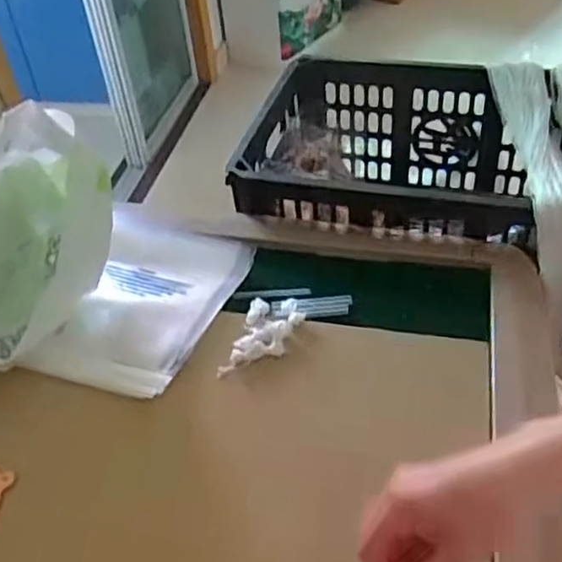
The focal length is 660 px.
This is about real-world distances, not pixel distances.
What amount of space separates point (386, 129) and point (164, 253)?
429 millimetres

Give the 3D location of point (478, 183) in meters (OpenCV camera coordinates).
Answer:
(0.298, -0.149, 0.991)

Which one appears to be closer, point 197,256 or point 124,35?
point 197,256

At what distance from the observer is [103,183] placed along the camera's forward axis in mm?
704

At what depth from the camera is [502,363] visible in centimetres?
76.0

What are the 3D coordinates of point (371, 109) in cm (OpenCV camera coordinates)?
(13.3, -25.2, 94.8)

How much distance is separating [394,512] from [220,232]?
0.405 meters

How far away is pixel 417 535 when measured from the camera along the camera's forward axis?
0.411 metres

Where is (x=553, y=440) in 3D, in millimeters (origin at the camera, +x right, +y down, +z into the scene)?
(165, 95, 405)

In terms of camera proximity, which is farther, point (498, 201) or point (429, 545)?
point (498, 201)

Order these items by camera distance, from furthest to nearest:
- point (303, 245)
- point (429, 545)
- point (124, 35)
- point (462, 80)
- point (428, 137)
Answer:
point (124, 35) > point (428, 137) > point (462, 80) > point (303, 245) > point (429, 545)

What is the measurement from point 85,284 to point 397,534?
395 millimetres

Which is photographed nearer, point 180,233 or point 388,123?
point 180,233

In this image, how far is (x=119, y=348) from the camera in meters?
0.612

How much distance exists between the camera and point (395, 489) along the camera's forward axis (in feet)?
1.351

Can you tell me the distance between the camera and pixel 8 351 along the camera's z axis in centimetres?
61.1

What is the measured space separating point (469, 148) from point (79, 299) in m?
0.594

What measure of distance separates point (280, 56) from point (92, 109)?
842 millimetres

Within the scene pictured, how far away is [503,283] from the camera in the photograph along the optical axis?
71.2cm

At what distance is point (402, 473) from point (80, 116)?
217.0 centimetres

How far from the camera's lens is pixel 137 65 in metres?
2.200

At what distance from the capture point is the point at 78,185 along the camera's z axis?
68.7cm

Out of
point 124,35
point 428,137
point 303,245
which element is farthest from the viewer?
point 124,35
